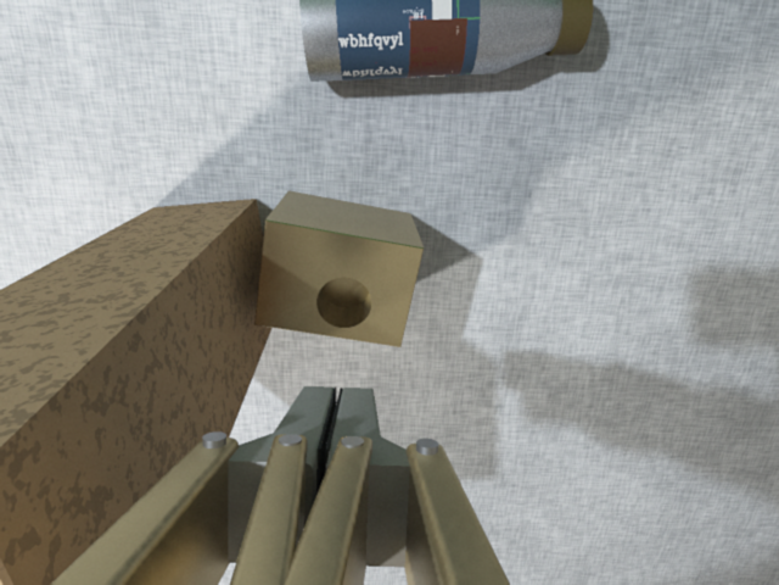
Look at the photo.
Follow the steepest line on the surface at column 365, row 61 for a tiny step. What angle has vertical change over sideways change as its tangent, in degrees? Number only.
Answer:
44
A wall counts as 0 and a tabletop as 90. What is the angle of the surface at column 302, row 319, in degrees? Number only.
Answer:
90
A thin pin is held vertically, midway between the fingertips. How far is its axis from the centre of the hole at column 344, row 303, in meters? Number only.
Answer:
0.002
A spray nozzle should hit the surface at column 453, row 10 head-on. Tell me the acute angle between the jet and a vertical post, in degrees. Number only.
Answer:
8
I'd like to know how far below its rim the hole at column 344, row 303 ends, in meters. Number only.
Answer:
0.024
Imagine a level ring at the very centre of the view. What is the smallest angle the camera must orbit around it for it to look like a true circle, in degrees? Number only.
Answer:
22
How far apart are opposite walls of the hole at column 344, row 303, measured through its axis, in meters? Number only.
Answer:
0.025
